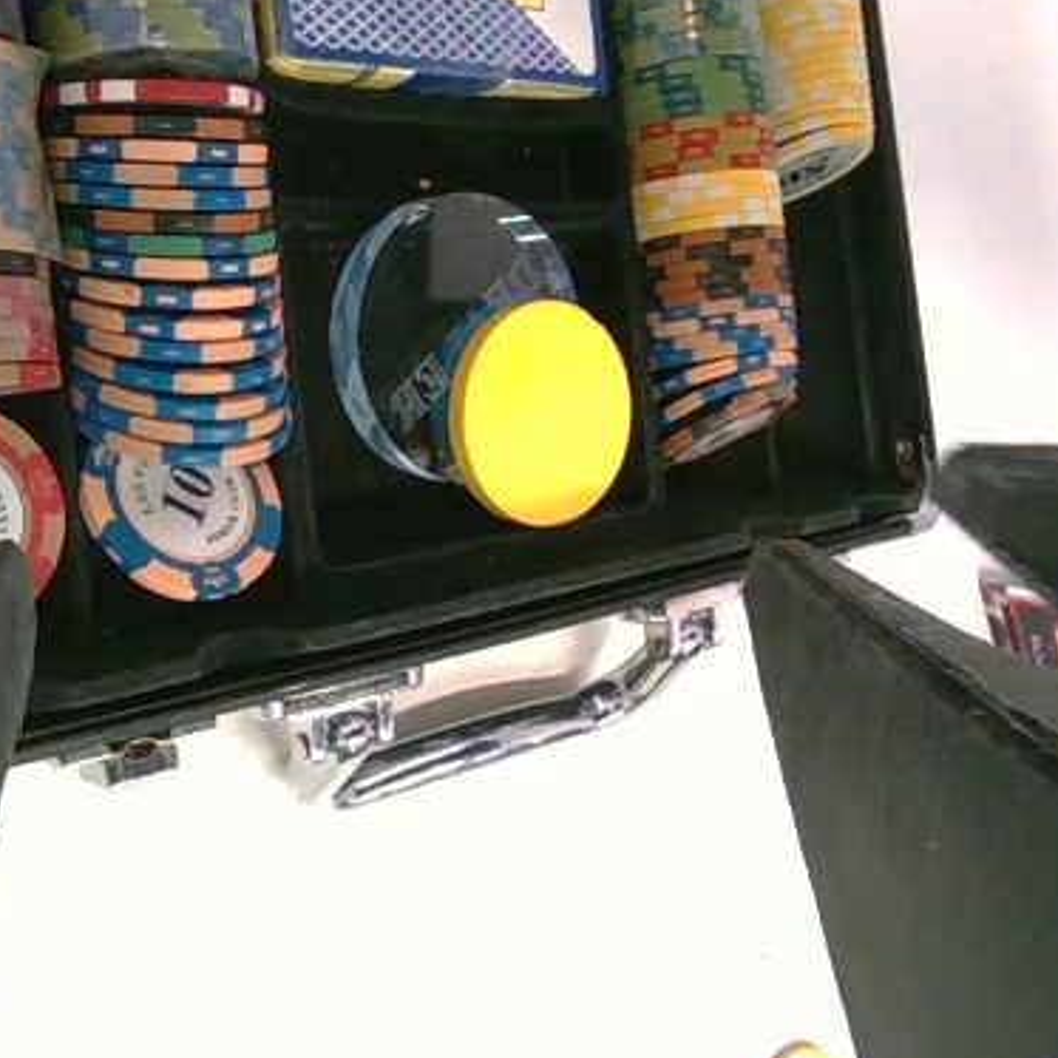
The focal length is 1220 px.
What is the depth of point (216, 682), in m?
0.21
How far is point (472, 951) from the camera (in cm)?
28.4
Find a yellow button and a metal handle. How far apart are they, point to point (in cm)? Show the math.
Yellow button: pixel (543, 378), depth ≈ 26.8 cm
Metal handle: pixel (509, 733), depth ≈ 28.3 cm
Gap in the image plane ≈ 8.2 cm
Depth gap = 28.3 - 26.8 = 1.5 cm
Distance = sqrt(gap in the image plane^2 + depth gap^2) = sqrt(8.2^2 + 1.5^2) = 8.3 cm
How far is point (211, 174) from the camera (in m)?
0.21
